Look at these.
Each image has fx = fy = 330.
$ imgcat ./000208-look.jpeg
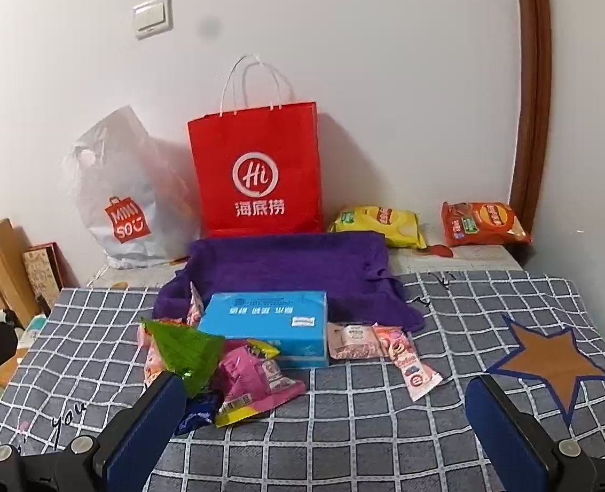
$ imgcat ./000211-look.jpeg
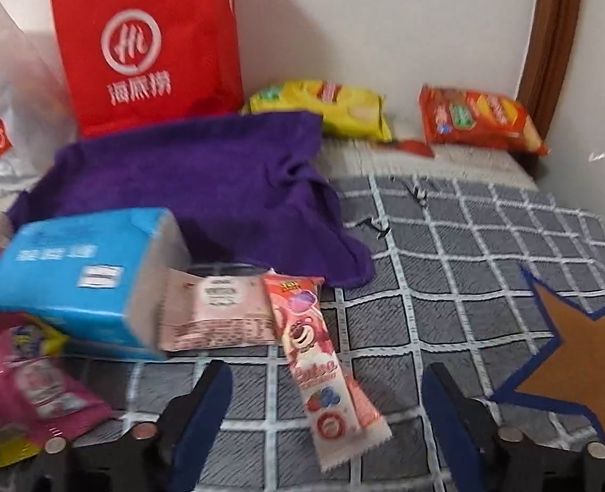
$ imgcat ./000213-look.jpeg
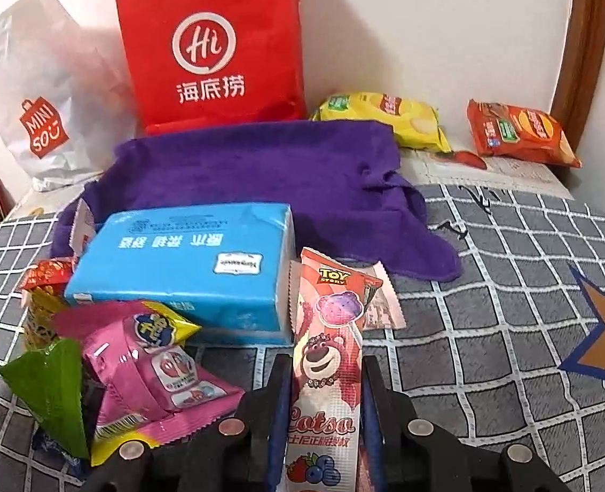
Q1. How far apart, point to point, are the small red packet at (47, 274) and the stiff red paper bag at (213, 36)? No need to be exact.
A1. The 3D distance between the small red packet at (47, 274) and the stiff red paper bag at (213, 36) comes to 32 centimeters.

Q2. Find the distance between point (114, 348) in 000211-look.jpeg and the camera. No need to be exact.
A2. The distance between the lens and point (114, 348) in 000211-look.jpeg is 17 centimeters.

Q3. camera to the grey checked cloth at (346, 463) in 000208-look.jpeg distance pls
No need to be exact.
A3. Measured from the camera, the grey checked cloth at (346, 463) in 000208-look.jpeg is 25 centimeters away.

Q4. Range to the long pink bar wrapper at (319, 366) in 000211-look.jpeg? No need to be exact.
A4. In camera coordinates, the long pink bar wrapper at (319, 366) in 000211-look.jpeg has a depth of 16 centimeters.

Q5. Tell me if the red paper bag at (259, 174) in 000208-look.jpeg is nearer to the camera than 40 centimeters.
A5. no

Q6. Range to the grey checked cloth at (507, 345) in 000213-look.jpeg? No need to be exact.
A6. The picture puts the grey checked cloth at (507, 345) in 000213-look.jpeg at a depth of 19 centimeters.

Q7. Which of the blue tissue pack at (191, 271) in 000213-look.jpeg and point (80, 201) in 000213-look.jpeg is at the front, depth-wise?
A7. Comparing how far the blue tissue pack at (191, 271) in 000213-look.jpeg and point (80, 201) in 000213-look.jpeg are from the camera, the nearer is the blue tissue pack at (191, 271) in 000213-look.jpeg.

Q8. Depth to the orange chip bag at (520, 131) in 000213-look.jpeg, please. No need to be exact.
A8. From the look of it, the orange chip bag at (520, 131) in 000213-look.jpeg is 40 centimeters from the camera.

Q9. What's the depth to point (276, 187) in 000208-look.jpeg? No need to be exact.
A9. The picture puts point (276, 187) in 000208-look.jpeg at a depth of 59 centimeters.

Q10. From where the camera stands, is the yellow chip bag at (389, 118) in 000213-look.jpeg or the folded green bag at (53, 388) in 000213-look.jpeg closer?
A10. Comparing the yellow chip bag at (389, 118) in 000213-look.jpeg with the folded green bag at (53, 388) in 000213-look.jpeg, the nearer to the camera is the folded green bag.

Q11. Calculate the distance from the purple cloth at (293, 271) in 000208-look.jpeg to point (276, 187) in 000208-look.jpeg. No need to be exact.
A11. Going straight from the purple cloth at (293, 271) in 000208-look.jpeg to point (276, 187) in 000208-look.jpeg covers 15 centimeters.

